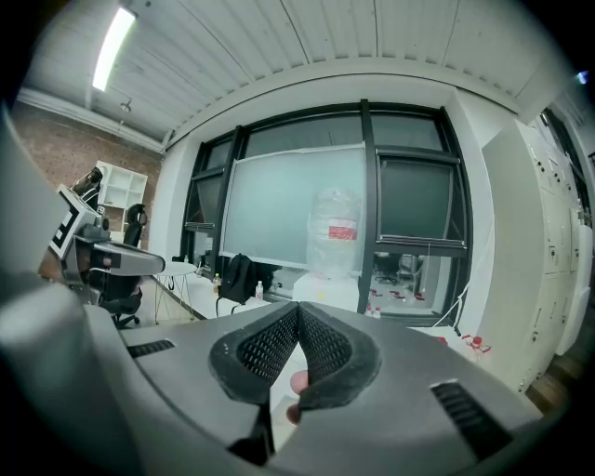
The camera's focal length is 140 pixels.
### The surface at (289, 230) or the surface at (167, 221), farther from camera? Return JSON.
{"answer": "surface at (167, 221)"}

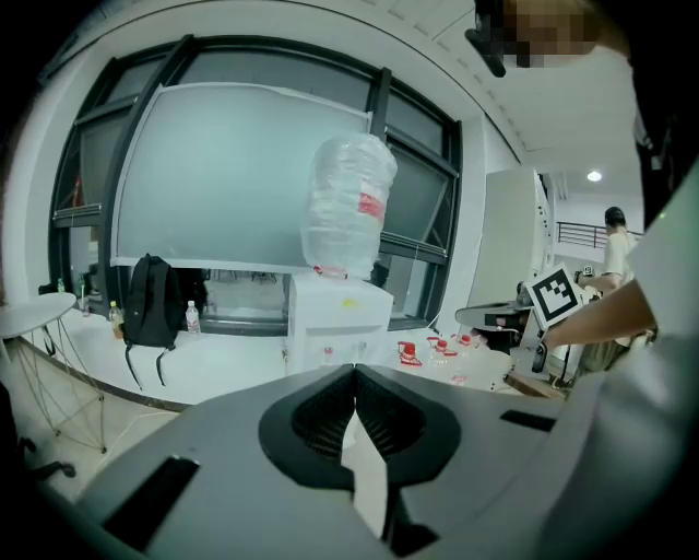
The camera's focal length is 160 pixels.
### The surface at (490, 235) or the surface at (336, 153), farther from camera? Return JSON.
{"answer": "surface at (490, 235)"}

